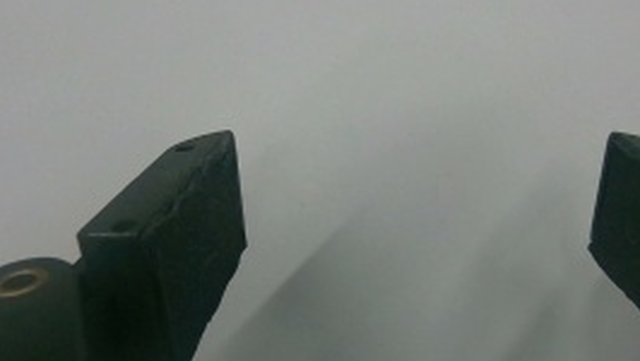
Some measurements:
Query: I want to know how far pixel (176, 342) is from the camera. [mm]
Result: 81 mm
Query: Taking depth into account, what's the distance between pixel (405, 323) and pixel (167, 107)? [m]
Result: 0.089 m
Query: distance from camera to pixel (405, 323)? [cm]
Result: 11.6 cm
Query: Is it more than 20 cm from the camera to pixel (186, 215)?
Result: no
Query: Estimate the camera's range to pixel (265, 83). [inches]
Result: 6.0 in
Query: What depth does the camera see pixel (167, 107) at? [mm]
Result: 154 mm
